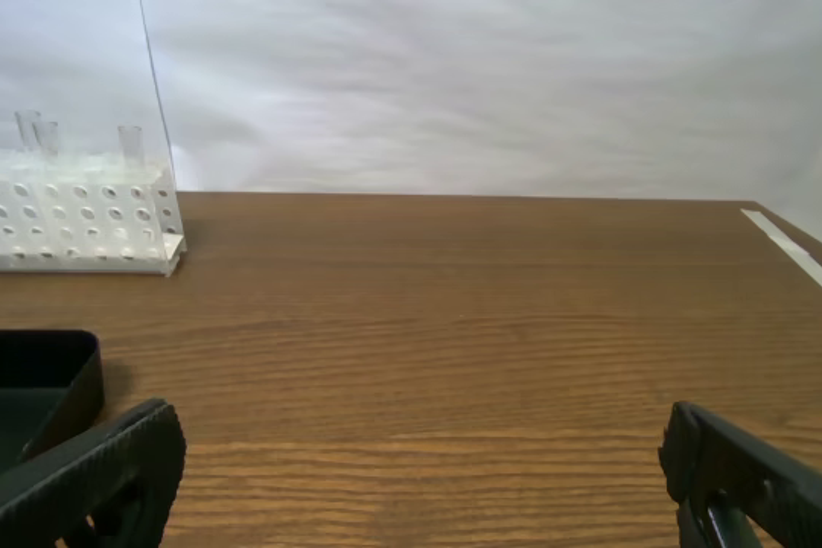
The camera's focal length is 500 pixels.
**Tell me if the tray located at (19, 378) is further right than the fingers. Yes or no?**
No

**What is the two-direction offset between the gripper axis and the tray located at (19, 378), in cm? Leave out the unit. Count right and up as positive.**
[-26, -13]

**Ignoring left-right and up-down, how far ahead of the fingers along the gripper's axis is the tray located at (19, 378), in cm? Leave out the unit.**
17

